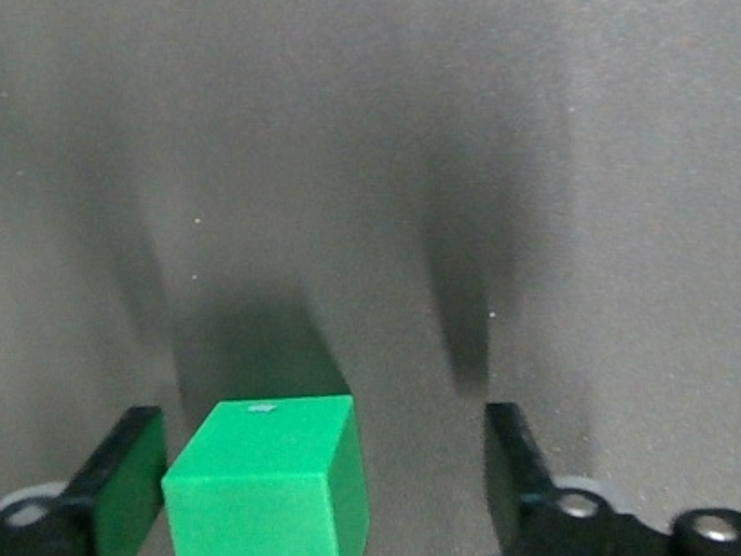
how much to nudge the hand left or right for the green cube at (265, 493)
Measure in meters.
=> left 0.009 metres
